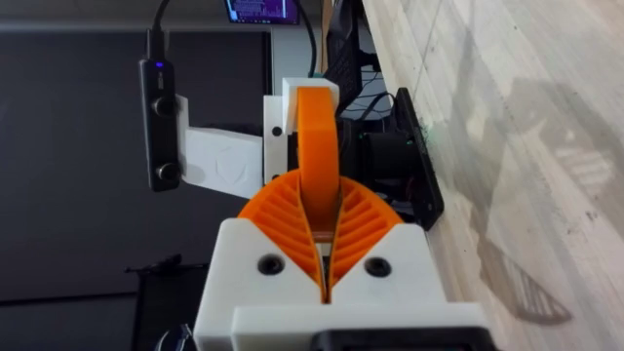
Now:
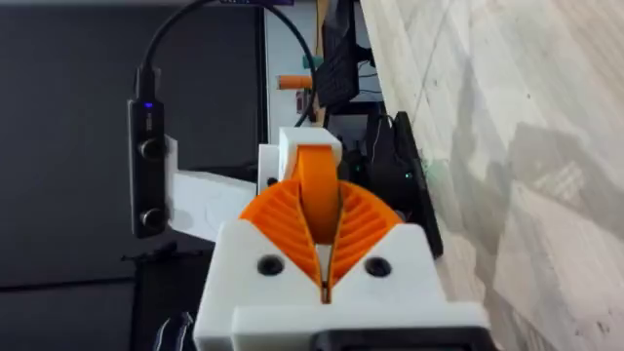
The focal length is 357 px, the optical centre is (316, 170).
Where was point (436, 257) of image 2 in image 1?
[437, 217]
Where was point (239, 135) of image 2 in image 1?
hidden
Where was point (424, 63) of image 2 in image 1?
[422, 36]
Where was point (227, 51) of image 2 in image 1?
[234, 71]
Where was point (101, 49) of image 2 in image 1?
[113, 69]
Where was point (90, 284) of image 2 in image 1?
[92, 298]
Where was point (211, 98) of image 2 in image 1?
[217, 116]
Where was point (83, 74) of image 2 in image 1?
[94, 92]
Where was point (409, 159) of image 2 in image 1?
[409, 128]
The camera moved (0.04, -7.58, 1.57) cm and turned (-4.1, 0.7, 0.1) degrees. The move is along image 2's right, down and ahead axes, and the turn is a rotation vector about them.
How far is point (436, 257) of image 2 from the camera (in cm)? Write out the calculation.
Same point in image 1: (437, 217)
Lens distortion: small
With the camera's turn undone = (437, 217) rotated by (4.1, -0.7, -0.1) degrees = (431, 191)
Parallax in y = 191 − 257 = -66 px
Pixels from centre = 191 − 170 = 21 px
Depth = (focal length × move down − pixels from centre × move ahead) ÷ parallax = (357 × (-7.58) − 21 × 1.57) ÷ (-66) = (-2706.06 − 32.97) ÷ (-66) = -2739.03 ÷ (-66) = 41.5 cm
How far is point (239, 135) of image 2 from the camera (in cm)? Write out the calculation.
Same point in image 1: hidden, so can't triangulate
Estimated depth ≈ 286.7 cm
